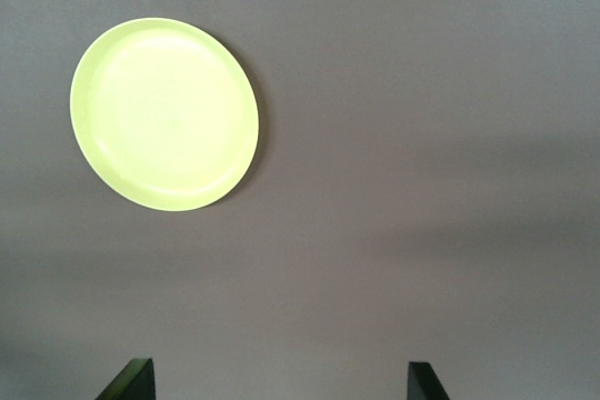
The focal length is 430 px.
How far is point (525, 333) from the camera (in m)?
0.501
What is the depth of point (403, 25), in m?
0.398
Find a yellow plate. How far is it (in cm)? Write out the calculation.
Position in the image: (163, 106)
Edge pixels: (93, 43), (235, 185)
Apparent size = sqrt((235 - 93)^2 + (185 - 43)^2) = 201 px
Physical size: about 18.7 cm
Distance = focal length * physical size / apparent size = 430 * 18.7 / 201 = 40.0 cm
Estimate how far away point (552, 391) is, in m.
0.528
